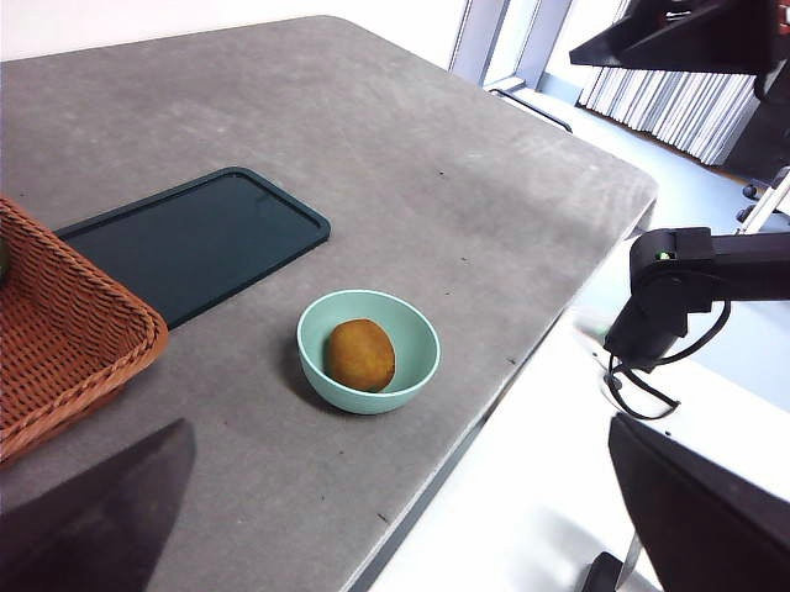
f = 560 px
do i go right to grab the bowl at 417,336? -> Yes
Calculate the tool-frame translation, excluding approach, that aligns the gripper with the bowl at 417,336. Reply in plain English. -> The in-plane displacement from the gripper axis to the bowl at 417,336 amounts to 1.1 centimeters to the right and 13.6 centimeters down.
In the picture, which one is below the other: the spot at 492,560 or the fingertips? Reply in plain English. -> The spot at 492,560 appears below the fingertips in the picture.
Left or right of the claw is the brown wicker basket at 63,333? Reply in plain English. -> With respect to the fingers, the brown wicker basket at 63,333 is located on the left.
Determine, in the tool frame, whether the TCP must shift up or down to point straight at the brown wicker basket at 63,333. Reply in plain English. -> In the tool frame, pointing straight at the brown wicker basket at 63,333 requires the gripper to move down.
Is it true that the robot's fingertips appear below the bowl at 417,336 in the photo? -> Yes.
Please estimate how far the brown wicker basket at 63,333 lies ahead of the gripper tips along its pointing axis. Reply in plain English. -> The gripper's remaining advance to be level with the brown wicker basket at 63,333 is 30.7 centimeters.
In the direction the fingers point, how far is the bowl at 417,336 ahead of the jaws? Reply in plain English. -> In the gripper's forward direction, the gap from the tips to the bowl at 417,336 measures 35.0 centimeters.
